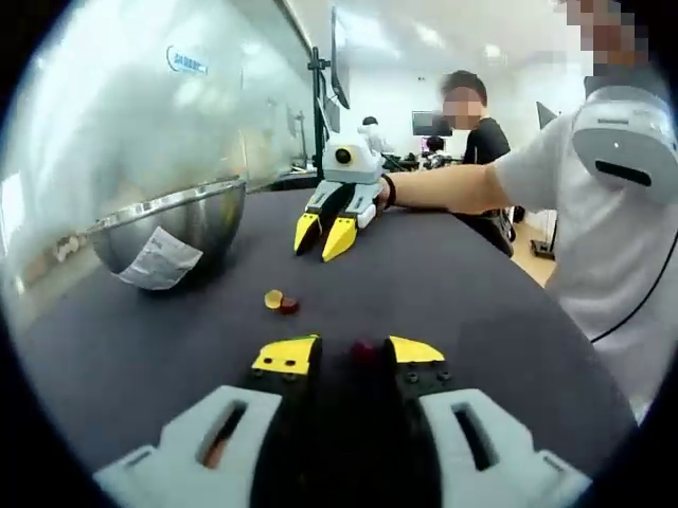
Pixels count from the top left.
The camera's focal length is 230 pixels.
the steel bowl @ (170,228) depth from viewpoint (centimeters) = 12.7
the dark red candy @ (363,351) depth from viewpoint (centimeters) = 11.5
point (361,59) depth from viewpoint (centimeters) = 283.3
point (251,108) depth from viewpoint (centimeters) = 101.6
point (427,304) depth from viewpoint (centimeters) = 16.6
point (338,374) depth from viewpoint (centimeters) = 11.1
